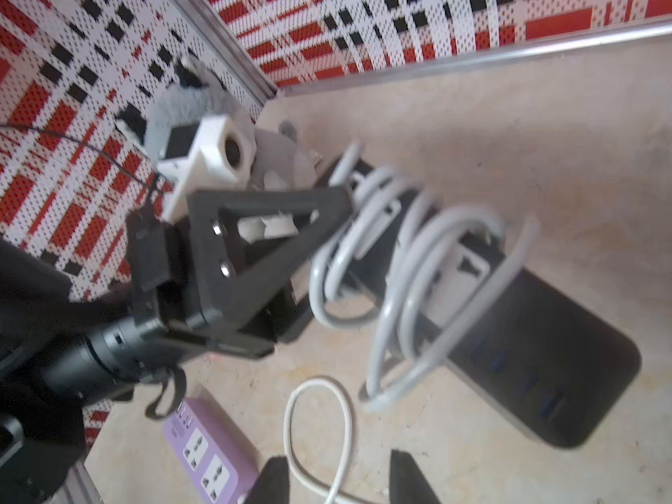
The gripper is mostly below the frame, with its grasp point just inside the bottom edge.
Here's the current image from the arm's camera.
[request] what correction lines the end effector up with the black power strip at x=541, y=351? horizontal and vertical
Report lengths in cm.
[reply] 8.0 to the right, 1.1 up
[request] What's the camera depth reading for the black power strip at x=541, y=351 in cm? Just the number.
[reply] 13.1
